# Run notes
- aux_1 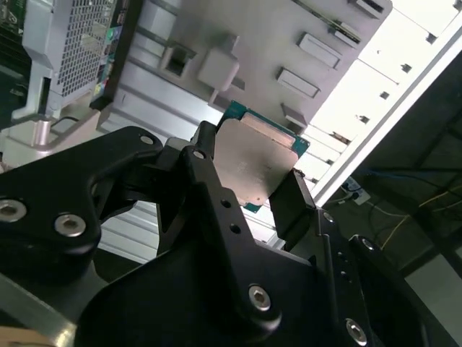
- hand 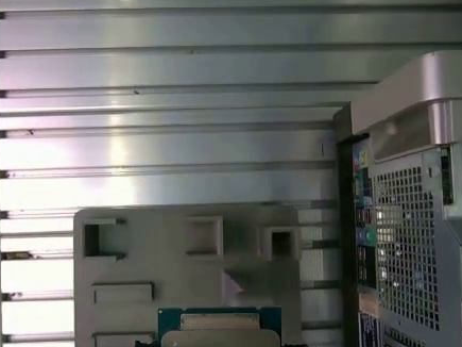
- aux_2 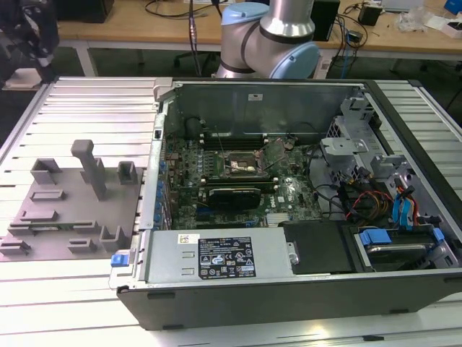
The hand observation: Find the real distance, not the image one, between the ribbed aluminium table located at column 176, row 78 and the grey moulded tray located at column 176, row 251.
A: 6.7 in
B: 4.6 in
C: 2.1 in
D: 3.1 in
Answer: A
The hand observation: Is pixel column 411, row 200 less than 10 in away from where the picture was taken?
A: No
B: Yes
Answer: A
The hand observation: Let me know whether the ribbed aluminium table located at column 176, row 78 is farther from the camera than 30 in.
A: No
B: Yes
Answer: A
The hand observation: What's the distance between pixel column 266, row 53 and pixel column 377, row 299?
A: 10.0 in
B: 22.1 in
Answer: A
